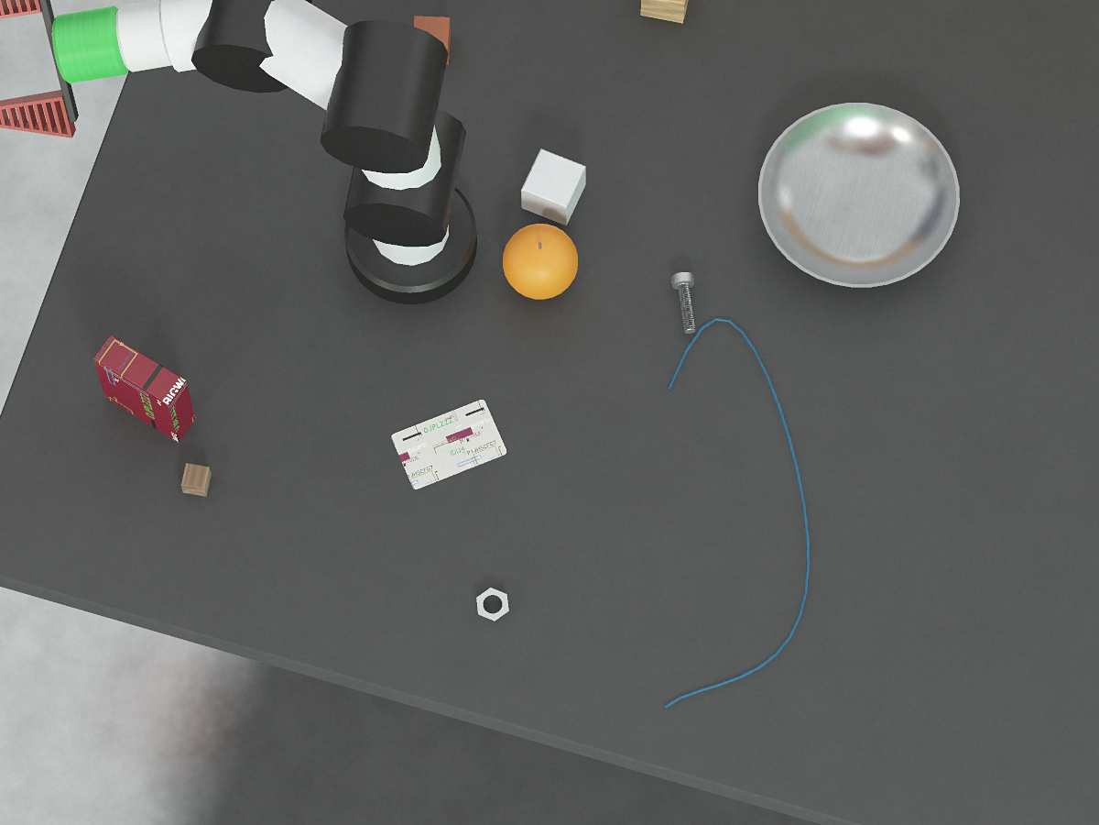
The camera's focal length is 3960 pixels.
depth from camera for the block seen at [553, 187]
3.40 metres.
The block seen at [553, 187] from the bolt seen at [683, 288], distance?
0.14 metres.
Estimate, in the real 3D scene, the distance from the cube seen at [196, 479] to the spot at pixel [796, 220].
0.57 metres.
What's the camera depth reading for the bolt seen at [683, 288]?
3.40 metres.
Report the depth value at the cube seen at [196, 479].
3.33 metres.
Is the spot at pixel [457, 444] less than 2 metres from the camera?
No.
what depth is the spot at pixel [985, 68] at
3.49 metres.
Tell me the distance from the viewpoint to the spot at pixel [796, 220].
3.43 metres.
